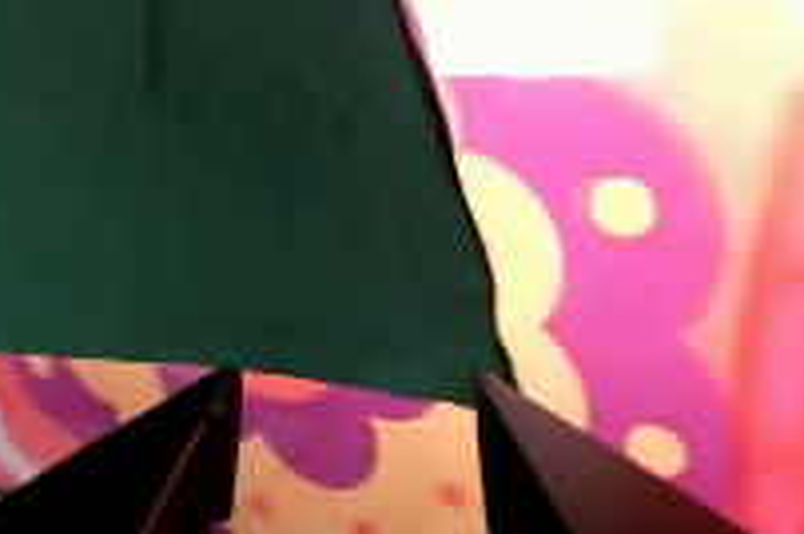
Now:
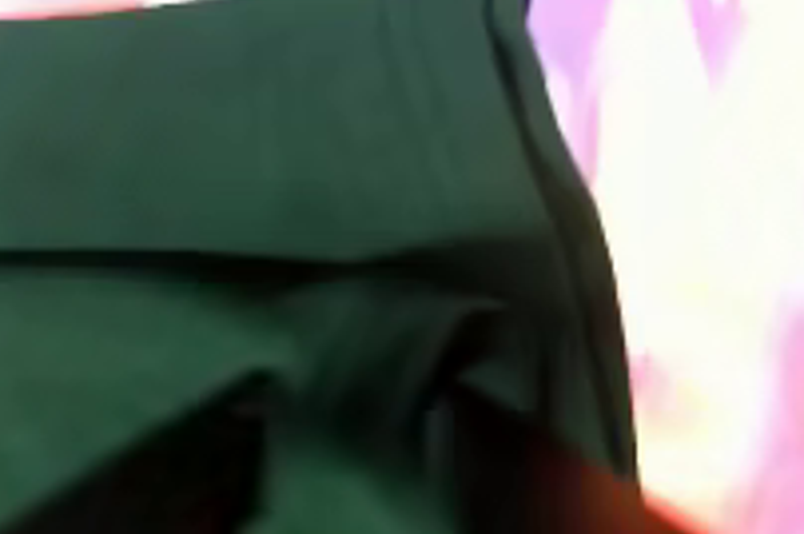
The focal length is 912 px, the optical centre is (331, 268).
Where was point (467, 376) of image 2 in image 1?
moved
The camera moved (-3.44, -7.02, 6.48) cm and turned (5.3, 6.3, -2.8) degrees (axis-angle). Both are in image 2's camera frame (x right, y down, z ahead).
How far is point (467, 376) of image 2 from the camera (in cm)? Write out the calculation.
Same point in image 1: it moved, so can't triangulate
Estimated depth ≈ 18.5 cm
